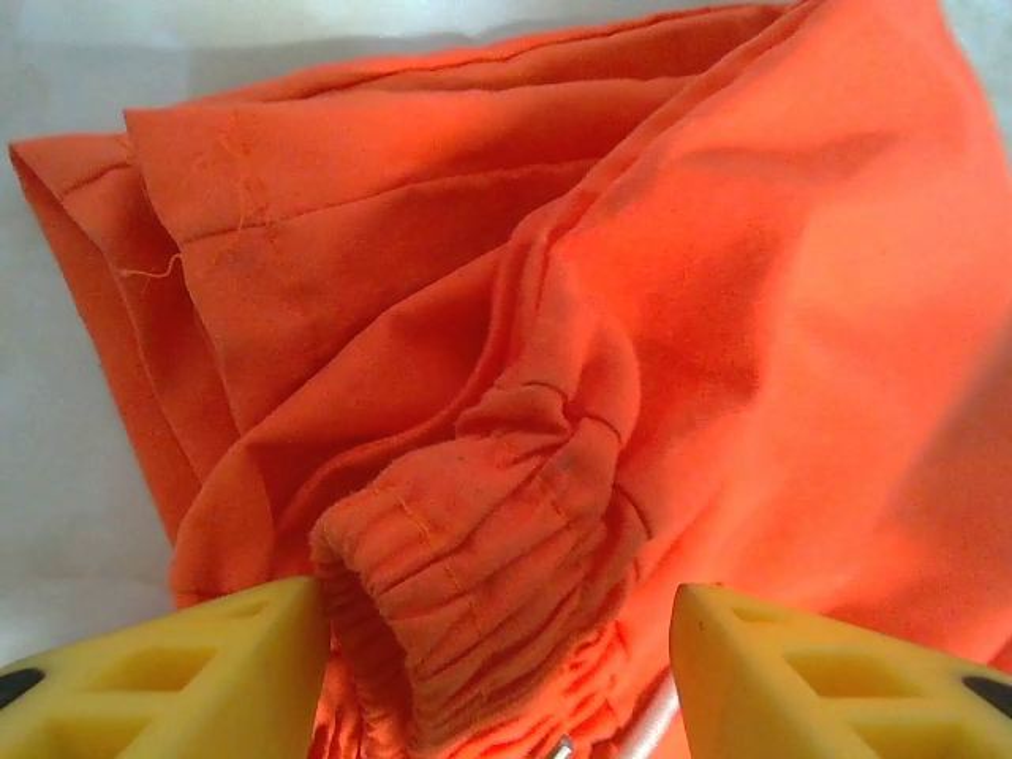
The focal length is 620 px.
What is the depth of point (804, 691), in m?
0.062
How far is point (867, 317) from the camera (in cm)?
13.0
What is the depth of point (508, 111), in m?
0.123
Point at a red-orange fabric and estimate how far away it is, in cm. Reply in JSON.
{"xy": [514, 339], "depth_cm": 10.6}
